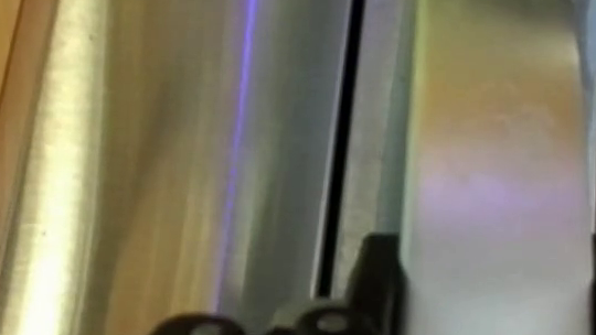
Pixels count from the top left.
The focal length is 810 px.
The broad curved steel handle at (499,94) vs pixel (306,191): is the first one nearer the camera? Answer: yes
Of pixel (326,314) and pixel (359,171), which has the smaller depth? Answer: Pixel (326,314) is closer to the camera.
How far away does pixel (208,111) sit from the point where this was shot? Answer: 20.2 centimetres.
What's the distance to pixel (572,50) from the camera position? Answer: That's 17.5 centimetres.
